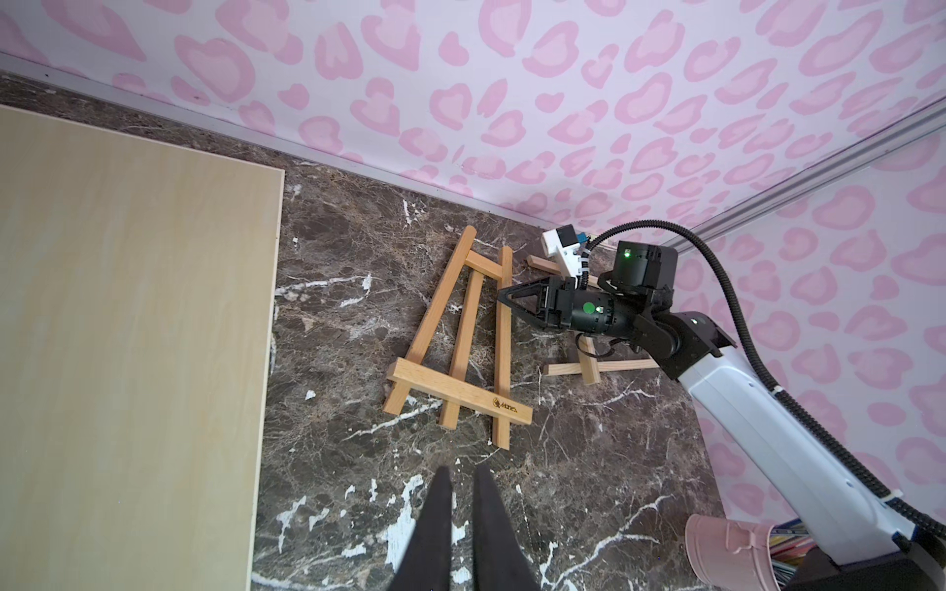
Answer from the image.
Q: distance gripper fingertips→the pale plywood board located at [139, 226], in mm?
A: 405 mm
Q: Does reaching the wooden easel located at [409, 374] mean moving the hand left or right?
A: left
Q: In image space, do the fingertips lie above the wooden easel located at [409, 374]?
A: no
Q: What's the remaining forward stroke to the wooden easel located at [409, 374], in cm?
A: 22.9 cm
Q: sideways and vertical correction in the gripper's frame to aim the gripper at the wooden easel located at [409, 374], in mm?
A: left by 59 mm / down by 153 mm
